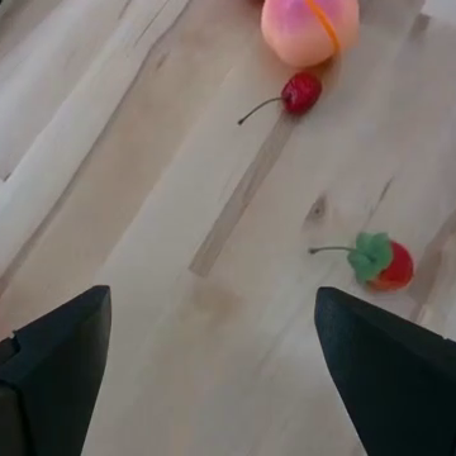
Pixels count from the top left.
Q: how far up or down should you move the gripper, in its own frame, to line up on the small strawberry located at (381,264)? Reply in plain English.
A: For the arm to point straight at the small strawberry located at (381,264), its up/down shift in the end effector's frame is 1.2 inches down.
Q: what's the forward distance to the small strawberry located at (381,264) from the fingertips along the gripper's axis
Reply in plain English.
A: Along where the gripper points, the separation between its tips and the small strawberry located at (381,264) is 3.8 inches.
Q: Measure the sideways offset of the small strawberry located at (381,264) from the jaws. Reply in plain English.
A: Centering the tool tip on the small strawberry located at (381,264) calls for a sideways translation of 3.7 inches to the right.
